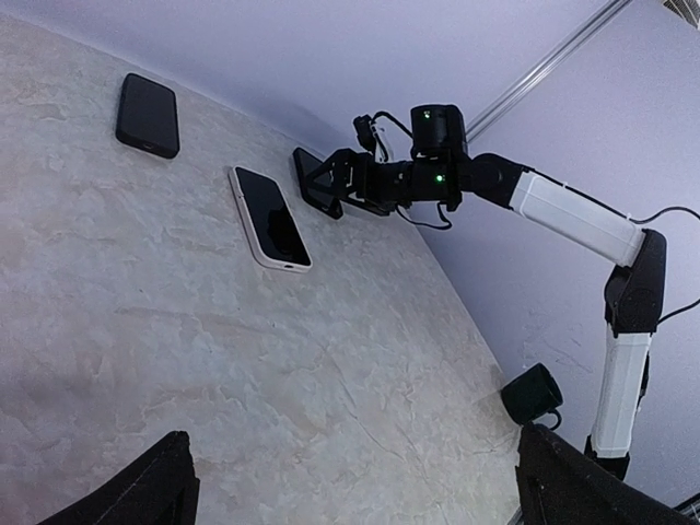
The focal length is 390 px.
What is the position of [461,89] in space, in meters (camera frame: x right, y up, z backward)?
(0.251, 0.398, -0.801)

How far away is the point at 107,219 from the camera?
26.8cm

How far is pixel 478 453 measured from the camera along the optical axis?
44.7 centimetres

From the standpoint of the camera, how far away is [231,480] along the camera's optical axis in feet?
0.70

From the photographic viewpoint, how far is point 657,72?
2.085ft

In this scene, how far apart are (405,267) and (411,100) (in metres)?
0.37

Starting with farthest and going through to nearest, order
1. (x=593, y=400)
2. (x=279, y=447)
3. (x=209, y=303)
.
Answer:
1. (x=593, y=400)
2. (x=209, y=303)
3. (x=279, y=447)

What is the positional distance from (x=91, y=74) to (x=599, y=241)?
647mm

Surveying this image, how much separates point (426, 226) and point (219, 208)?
26.69 inches

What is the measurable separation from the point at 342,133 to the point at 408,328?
445 millimetres

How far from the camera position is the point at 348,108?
28.76 inches

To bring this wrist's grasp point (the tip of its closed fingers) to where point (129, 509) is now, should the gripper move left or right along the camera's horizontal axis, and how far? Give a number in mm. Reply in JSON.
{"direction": "left", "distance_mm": 47}

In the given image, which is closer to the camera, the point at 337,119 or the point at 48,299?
the point at 48,299

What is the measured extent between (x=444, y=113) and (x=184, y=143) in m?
0.33

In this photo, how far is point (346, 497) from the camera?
0.872 ft

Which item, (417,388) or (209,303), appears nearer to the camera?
(209,303)

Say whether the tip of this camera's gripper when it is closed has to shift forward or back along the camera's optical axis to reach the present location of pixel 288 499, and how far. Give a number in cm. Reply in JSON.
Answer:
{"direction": "forward", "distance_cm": 13.6}

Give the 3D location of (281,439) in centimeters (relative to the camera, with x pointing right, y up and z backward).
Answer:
(-5.2, -13.0, -26.4)

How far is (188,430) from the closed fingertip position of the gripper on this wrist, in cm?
17.0

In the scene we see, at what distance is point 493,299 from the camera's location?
83.9 centimetres

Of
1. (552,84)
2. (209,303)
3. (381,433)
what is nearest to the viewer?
(209,303)

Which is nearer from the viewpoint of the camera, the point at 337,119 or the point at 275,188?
the point at 275,188

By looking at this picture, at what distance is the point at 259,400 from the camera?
0.27 m

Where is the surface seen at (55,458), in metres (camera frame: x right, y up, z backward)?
(-0.154, -0.102, -0.141)

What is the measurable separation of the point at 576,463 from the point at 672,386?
0.79 meters

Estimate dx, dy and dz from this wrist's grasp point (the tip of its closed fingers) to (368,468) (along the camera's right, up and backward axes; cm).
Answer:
(1.3, -12.8, -20.9)

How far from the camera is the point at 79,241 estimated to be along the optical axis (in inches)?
9.28
